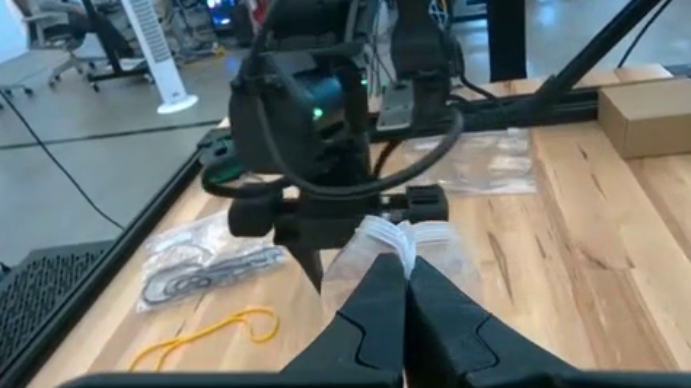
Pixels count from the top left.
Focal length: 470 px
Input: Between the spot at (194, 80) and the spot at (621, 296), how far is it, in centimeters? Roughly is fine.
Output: Roughly 408 centimeters in a straight line.
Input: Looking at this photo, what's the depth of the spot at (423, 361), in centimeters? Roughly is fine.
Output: Somewhere near 8 centimeters.
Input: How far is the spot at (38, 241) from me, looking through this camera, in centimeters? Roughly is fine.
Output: 223 centimeters or so.
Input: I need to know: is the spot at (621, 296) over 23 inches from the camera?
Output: nope
